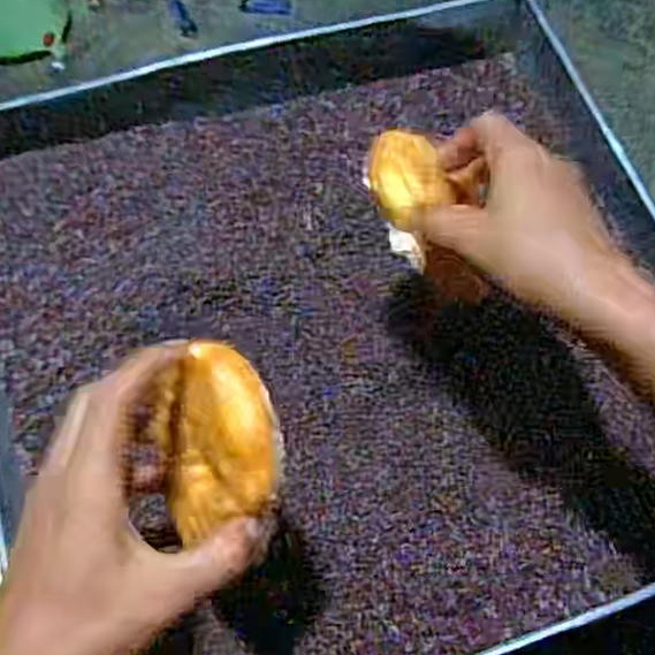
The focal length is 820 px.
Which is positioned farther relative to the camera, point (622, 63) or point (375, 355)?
point (622, 63)

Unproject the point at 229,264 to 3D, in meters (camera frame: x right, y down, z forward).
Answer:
(-0.067, -0.043, 0.615)

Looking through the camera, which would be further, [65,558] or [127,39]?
[127,39]

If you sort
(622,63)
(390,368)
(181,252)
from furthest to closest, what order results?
(622,63), (181,252), (390,368)

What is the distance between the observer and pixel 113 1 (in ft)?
4.549

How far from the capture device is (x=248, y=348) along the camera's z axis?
577 millimetres

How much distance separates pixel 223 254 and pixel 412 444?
0.203 metres

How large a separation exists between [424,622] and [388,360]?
0.174 meters

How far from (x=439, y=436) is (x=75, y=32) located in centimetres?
108.2

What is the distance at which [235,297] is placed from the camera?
599 mm

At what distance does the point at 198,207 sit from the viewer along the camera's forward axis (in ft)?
2.116

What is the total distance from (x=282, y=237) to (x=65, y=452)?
0.985 feet

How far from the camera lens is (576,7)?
1435 mm

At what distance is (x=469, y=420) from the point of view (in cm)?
52.0

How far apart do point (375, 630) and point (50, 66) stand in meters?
1.130

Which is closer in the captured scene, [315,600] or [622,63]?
[315,600]

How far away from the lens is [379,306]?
0.577m

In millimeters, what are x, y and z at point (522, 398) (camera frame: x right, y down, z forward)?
(125, 46, 516)

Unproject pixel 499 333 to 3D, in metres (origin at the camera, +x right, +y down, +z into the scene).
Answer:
(0.113, 0.004, 0.532)

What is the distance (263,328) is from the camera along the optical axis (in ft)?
1.915

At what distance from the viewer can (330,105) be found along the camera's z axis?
0.687 metres

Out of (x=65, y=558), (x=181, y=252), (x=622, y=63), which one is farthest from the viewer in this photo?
(x=622, y=63)
